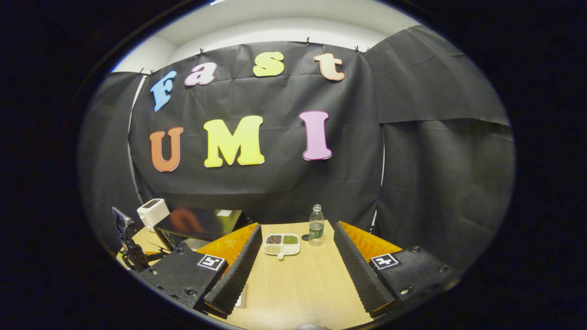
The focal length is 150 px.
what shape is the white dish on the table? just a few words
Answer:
a rounded rectangle, split into sections
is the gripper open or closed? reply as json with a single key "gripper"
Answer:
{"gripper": "open"}
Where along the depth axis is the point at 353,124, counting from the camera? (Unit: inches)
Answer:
30.5 in
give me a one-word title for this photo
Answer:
workspace
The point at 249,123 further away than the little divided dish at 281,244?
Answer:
yes
